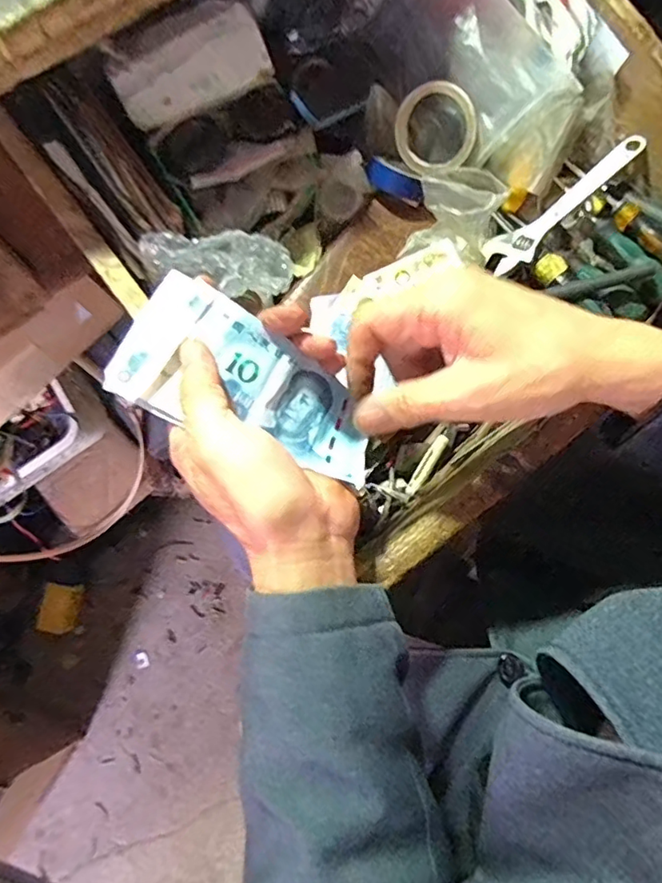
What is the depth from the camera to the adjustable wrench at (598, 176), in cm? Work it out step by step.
Edge pixels: (486, 264), (646, 146)
Real size across the view ≈ 15.4 cm
Apparent size = √((646 - 486)² + (264 - 146)²) = 199 px
Focal length ≈ 570 px
Depth = focal length · real size / apparent size = 570 · 15.4 / 199 = 44.1 cm
